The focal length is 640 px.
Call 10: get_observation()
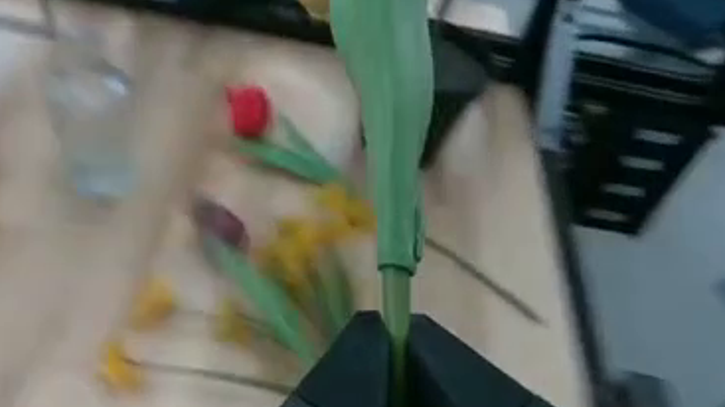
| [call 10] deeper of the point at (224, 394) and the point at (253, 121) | the point at (253, 121) |
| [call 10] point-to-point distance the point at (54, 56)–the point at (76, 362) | 343 millimeters |
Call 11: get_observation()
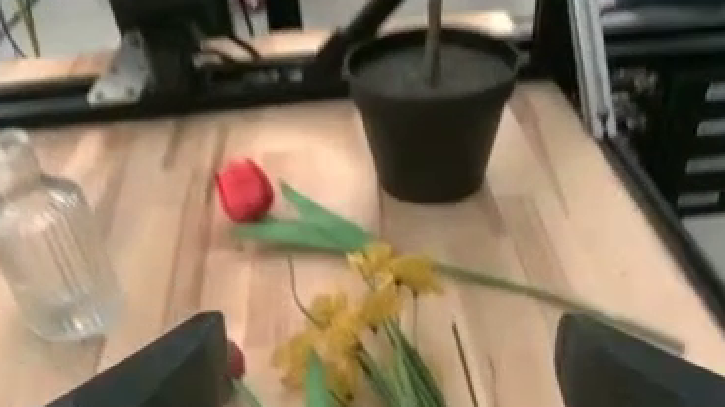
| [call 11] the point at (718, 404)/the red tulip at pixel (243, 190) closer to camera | the point at (718, 404) |
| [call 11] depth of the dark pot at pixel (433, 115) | 422 millimeters |
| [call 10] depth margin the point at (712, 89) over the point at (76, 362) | 335 millimeters |
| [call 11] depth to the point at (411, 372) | 342 millimeters |
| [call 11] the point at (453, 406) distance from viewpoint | 340 millimeters |
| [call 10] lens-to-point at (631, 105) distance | 731 millimeters |
